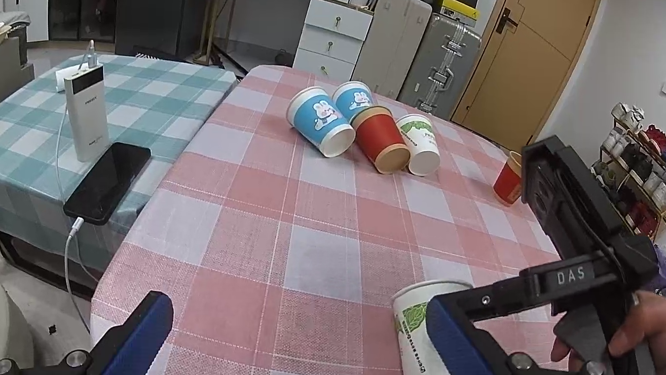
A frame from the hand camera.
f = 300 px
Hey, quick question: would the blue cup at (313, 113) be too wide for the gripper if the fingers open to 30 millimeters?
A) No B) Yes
B
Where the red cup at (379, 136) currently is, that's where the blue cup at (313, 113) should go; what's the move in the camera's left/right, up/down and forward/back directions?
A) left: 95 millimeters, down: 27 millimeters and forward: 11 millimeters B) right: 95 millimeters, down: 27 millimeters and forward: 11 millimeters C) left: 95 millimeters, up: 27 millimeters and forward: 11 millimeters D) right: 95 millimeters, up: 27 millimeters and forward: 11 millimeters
B
